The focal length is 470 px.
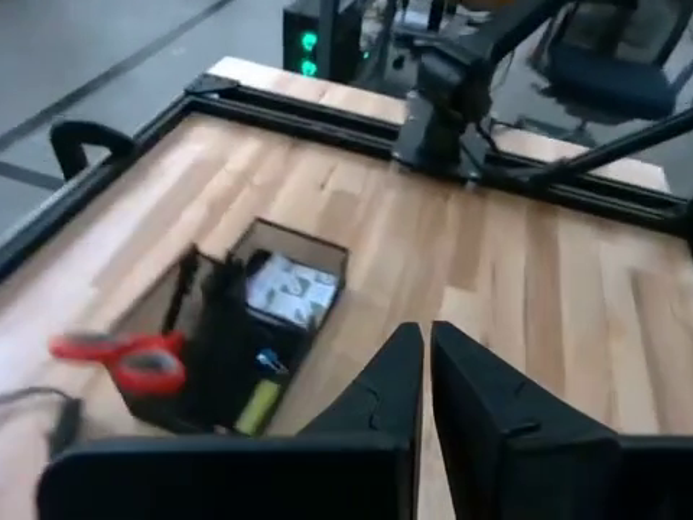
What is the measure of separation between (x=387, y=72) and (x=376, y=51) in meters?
0.116

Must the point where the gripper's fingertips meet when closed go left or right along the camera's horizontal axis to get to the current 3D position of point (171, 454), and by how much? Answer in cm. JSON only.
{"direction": "left", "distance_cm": 3.4}

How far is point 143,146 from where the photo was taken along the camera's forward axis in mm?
619

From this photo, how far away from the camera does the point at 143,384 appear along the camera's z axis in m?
0.274

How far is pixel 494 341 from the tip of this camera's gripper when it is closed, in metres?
0.385

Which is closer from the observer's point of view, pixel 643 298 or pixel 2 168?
pixel 643 298

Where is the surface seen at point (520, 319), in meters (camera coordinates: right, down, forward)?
(0.187, 0.065, 0.487)

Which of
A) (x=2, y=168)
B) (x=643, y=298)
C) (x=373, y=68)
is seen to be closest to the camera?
(x=643, y=298)

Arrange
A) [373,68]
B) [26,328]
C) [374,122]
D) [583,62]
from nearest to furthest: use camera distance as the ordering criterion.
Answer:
[26,328] → [374,122] → [583,62] → [373,68]

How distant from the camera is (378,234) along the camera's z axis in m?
0.560

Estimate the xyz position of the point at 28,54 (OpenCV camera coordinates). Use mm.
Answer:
(-1563, -1016, 2456)

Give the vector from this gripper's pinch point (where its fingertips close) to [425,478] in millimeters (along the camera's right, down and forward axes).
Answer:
(43, 155, 259)

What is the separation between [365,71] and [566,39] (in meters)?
0.879

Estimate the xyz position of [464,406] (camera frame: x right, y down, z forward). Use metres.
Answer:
(0.020, 0.024, 0.076)

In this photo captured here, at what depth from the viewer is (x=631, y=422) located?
41.1 centimetres

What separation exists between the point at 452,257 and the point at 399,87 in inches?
70.50

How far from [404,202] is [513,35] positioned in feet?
0.817

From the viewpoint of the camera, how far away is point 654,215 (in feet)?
2.004

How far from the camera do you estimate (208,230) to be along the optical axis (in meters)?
0.540

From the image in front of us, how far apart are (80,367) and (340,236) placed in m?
0.284

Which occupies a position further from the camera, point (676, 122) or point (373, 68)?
point (373, 68)

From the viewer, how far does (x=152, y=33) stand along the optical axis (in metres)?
2.761

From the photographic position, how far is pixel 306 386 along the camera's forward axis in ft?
1.365

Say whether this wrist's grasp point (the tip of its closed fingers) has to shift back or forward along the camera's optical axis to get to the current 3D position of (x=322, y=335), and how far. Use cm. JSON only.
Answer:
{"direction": "forward", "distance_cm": 34.6}

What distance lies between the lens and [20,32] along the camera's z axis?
102.44 inches

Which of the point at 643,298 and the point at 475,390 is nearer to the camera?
the point at 475,390

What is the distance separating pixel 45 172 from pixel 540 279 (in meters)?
1.939
